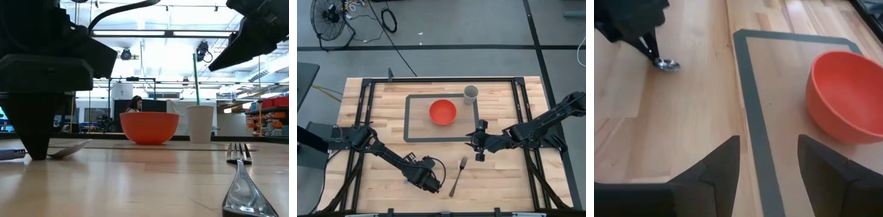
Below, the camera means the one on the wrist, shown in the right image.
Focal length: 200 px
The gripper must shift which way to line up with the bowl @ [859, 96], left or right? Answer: That's right.
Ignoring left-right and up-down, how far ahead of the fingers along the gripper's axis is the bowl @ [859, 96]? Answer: Roughly 217 mm.
